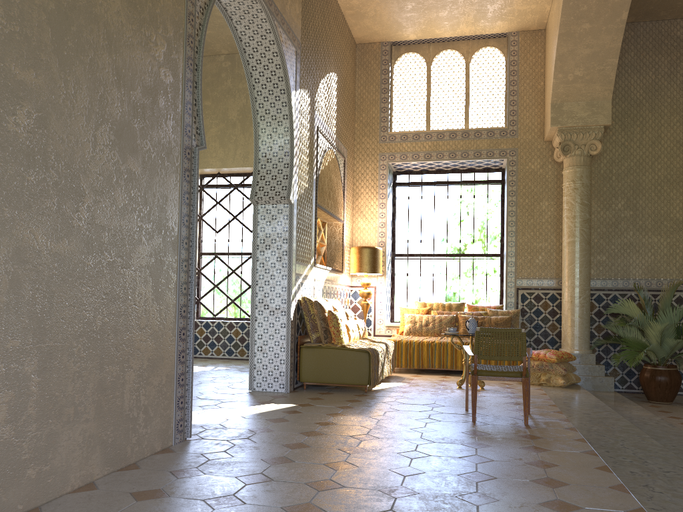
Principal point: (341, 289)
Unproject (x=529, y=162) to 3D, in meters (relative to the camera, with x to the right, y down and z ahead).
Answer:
(4.38, -2.95, 13.74)

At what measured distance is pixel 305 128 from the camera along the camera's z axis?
1046 cm

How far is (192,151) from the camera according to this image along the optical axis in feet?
20.6

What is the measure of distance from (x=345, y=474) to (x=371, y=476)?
0.72 ft

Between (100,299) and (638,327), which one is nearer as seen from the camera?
(100,299)

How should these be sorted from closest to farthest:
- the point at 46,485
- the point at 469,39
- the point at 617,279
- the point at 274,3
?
the point at 46,485, the point at 274,3, the point at 617,279, the point at 469,39

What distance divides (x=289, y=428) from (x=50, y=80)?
439 cm

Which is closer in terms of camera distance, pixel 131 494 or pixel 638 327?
pixel 131 494

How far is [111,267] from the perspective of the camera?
16.1 feet

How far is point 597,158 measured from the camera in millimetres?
13414

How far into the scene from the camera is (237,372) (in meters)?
12.4

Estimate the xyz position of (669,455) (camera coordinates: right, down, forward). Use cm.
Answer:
(335, 169, 602)

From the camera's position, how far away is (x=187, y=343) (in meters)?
6.25

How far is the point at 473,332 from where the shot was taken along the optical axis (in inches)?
423

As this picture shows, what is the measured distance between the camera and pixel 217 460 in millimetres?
5442

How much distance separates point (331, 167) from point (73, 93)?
26.7ft

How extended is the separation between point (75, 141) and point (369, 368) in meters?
6.32

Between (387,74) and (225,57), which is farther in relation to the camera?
(225,57)

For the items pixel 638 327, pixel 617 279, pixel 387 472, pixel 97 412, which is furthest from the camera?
pixel 617 279

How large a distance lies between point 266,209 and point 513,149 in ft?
22.7

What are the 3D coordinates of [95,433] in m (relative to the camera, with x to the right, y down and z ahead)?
(-1.97, 1.15, 4.73)

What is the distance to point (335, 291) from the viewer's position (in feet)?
42.4

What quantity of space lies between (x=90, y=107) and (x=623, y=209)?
39.3 ft
